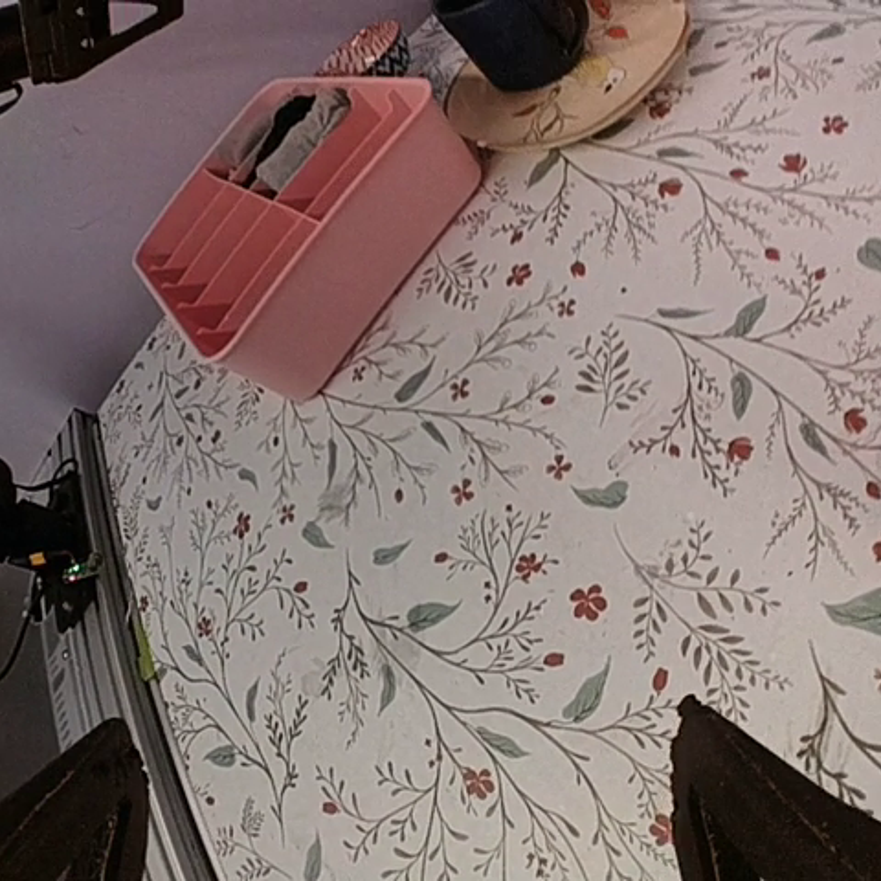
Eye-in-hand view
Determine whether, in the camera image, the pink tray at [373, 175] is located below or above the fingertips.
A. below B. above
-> B
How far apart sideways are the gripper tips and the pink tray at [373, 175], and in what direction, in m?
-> left 0.016 m
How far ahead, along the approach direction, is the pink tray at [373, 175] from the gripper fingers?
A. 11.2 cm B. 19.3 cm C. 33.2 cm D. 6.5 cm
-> C
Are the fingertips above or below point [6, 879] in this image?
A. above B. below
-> A
